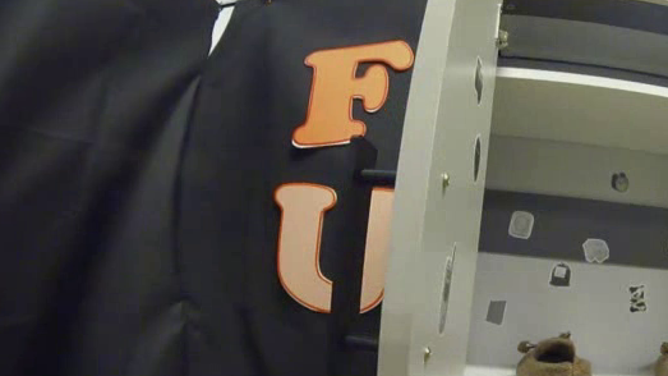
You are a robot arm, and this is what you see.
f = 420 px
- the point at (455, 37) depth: 205 millimetres
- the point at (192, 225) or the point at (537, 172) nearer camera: the point at (537, 172)
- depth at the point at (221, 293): 1015 millimetres
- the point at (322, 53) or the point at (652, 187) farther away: the point at (322, 53)
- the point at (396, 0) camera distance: 1076 millimetres
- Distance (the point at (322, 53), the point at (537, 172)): 723 millimetres
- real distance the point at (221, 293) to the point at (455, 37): 970 millimetres
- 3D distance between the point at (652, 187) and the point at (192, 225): 1027 millimetres
